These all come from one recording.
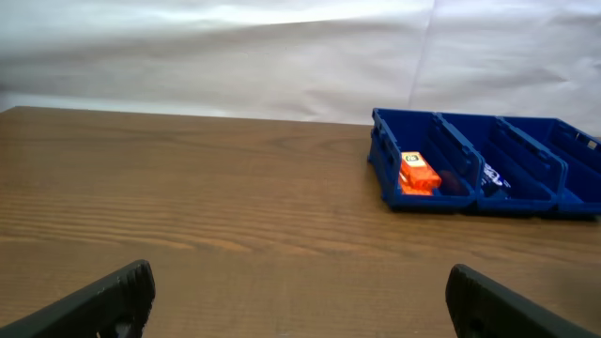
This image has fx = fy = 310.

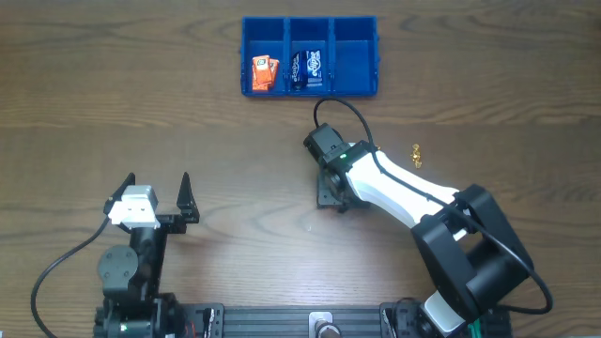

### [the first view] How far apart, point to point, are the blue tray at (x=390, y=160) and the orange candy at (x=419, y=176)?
40 mm.

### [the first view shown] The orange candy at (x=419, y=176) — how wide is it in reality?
46 mm.

